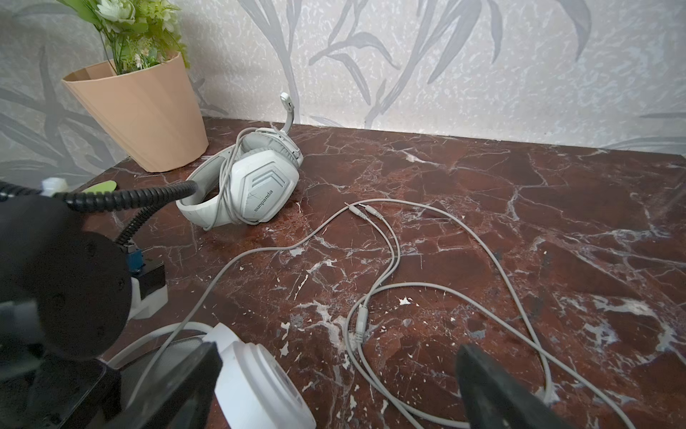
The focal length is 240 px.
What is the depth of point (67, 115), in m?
0.548
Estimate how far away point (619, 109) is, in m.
0.436
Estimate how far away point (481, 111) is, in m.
0.514
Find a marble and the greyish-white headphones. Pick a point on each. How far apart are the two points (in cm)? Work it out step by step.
Marble: at (577, 215), depth ≈ 34.5 cm
Greyish-white headphones: at (253, 170), depth ≈ 33.6 cm
Offset across the image ≈ 46.4 cm
Depth offset = 34.5 − 33.6 = 0.9 cm
Straight-line distance = √(offset across the image² + depth offset²) = √(46.4² + 0.9²) = 46.4 cm
